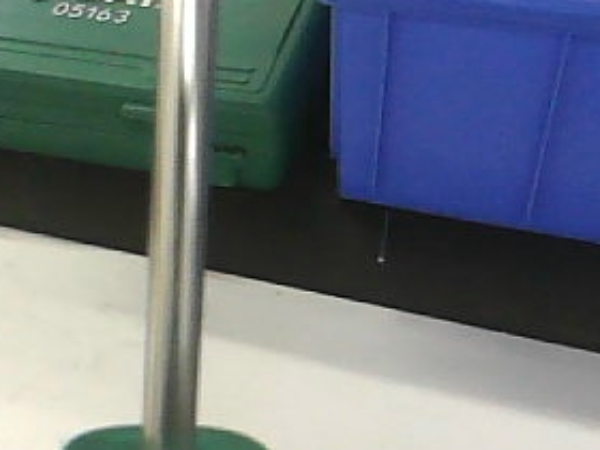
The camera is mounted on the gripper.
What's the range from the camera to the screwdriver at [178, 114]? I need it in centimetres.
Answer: 11.1 centimetres
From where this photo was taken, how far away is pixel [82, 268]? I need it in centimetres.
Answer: 74.2 centimetres
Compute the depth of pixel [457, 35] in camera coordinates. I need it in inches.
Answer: 25.1 inches
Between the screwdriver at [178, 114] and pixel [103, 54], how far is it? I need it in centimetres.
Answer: 66.2 centimetres
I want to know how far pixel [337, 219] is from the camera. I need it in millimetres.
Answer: 739 millimetres
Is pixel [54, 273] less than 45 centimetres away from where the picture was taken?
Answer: nope
